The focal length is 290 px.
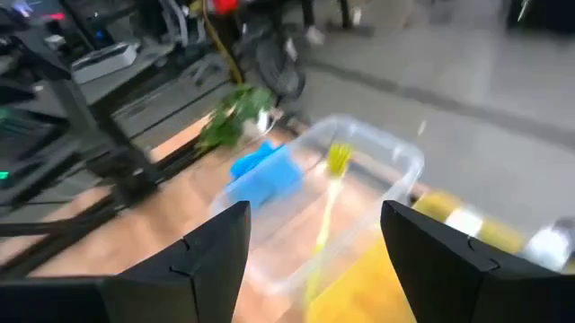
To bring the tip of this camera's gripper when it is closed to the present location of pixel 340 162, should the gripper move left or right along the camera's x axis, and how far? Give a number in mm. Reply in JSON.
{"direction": "right", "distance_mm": 65}

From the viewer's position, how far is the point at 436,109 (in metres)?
1.921

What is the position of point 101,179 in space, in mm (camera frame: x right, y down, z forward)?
(-439, 42, 658)

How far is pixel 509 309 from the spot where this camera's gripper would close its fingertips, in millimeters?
65

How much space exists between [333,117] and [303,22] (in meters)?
3.336

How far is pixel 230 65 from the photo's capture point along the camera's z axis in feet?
8.691

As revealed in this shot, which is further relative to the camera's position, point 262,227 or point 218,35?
point 218,35

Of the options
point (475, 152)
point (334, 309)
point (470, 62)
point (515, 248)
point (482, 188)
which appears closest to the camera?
point (515, 248)

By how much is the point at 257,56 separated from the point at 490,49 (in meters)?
1.809

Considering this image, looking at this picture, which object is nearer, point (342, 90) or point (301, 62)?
point (342, 90)

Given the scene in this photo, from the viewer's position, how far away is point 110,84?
100.4cm

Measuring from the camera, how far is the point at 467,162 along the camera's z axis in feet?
5.109

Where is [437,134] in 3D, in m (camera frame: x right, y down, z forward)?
(0.879, -0.166, 1.762)

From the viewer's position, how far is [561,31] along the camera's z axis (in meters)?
2.015

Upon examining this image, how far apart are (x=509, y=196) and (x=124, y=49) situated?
178.7 cm

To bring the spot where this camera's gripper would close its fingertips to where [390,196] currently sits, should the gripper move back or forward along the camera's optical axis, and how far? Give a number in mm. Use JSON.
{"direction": "forward", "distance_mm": 229}

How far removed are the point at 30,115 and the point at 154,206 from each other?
2.654ft

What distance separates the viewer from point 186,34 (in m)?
3.173

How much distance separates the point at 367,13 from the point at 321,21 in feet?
1.842

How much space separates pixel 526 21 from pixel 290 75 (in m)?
1.811

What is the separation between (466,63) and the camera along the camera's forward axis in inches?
85.83

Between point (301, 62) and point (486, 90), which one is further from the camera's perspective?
point (301, 62)

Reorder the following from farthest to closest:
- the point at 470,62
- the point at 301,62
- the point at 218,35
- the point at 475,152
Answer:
the point at 301,62, the point at 218,35, the point at 470,62, the point at 475,152

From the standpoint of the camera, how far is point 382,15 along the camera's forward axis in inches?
125.81

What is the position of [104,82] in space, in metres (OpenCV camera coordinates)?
(-0.676, -0.285, 1.033)

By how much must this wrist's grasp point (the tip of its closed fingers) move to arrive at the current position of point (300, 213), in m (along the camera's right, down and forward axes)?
(0.003, 0.080, 0.438)

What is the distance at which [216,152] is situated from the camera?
76.8cm
